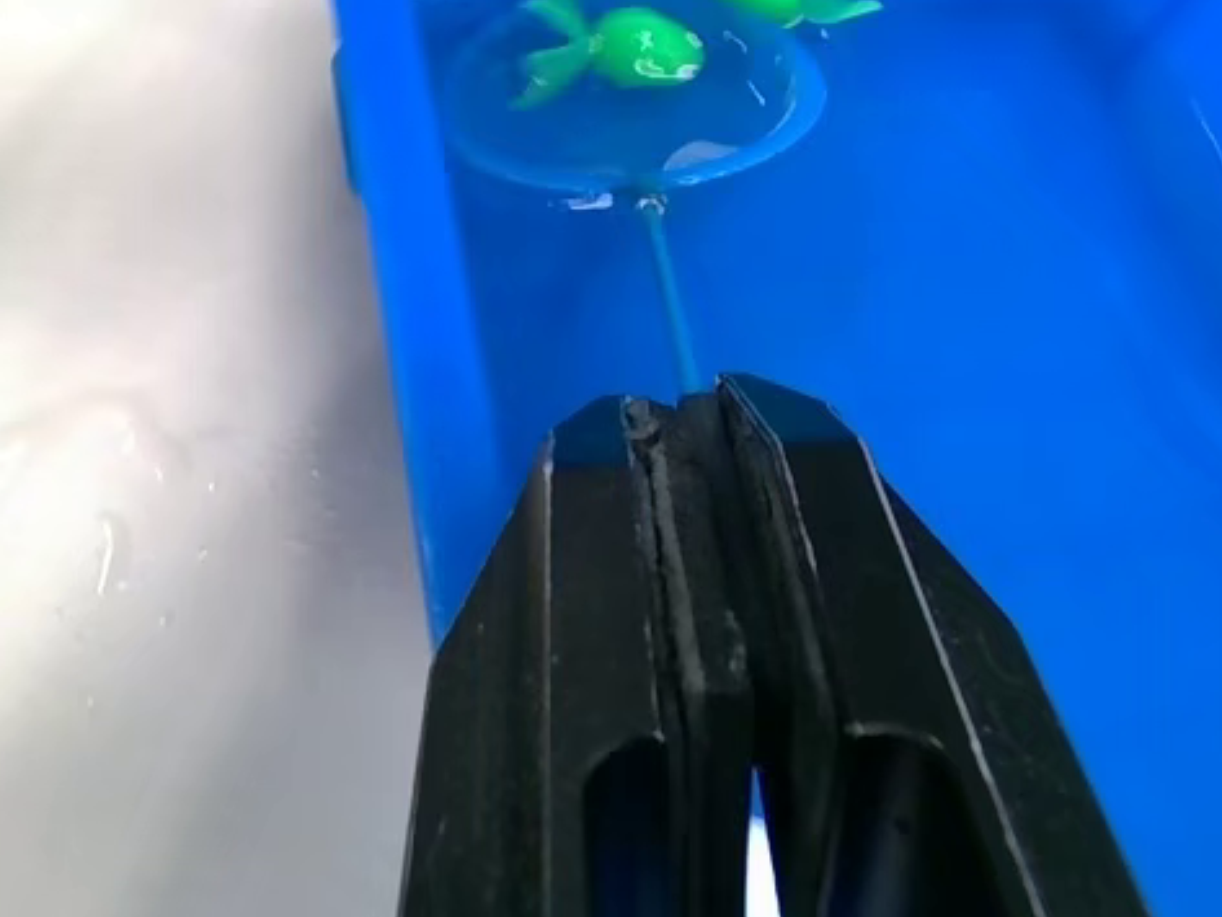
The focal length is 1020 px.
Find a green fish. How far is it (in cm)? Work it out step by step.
Position in the image: (616, 47)
Endpoints: (561, 37), (705, 52)
Span in pixels = sqrt((705 - 561)**2 + (52 - 37)**2) = 145 px
True span ~ 3.0 cm
Depth = focal length * true span / span in pixels = 1020 * 3.0 / 145 = 21.1 cm
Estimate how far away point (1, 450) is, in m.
0.198
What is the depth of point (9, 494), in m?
0.193
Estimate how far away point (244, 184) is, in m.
0.232
